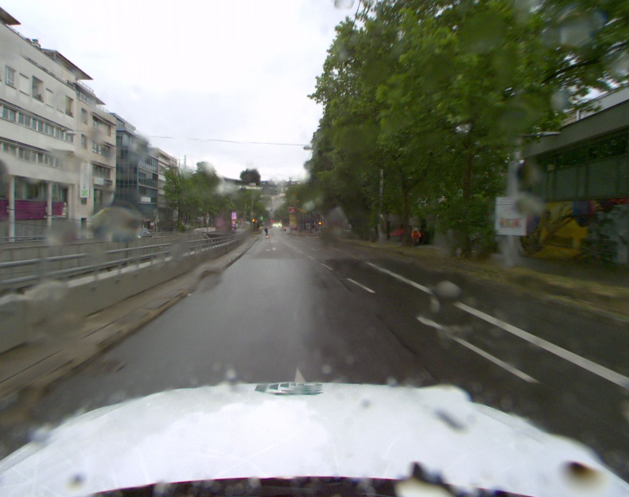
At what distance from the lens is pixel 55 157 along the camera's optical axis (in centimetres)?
3965

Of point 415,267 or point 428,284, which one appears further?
point 415,267

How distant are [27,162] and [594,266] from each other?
137 ft

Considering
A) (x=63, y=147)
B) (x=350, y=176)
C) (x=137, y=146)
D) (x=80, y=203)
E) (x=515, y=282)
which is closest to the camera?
(x=515, y=282)

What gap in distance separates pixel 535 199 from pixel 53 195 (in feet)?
145

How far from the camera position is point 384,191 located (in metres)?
31.4

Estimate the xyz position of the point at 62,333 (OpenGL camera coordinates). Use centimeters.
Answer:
(-341, -113, -530)

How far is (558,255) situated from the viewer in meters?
21.1

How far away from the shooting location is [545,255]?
2244cm

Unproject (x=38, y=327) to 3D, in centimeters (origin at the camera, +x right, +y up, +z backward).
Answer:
(-350, -98, -493)

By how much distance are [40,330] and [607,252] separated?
1931cm

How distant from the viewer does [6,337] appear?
4.46 metres

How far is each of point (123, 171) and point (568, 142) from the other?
6714cm

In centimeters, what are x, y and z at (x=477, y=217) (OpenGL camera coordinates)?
(562, 111, -1484)

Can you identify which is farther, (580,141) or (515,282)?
(580,141)

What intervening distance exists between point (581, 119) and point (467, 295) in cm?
1350

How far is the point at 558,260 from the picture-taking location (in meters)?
18.5

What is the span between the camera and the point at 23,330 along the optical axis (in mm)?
4764

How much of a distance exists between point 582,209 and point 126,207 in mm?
67657

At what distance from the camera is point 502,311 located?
7881 mm

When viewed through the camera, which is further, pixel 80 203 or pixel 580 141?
pixel 80 203

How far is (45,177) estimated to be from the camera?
37918 mm

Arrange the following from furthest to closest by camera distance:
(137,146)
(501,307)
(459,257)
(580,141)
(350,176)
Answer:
(137,146), (350,176), (580,141), (459,257), (501,307)
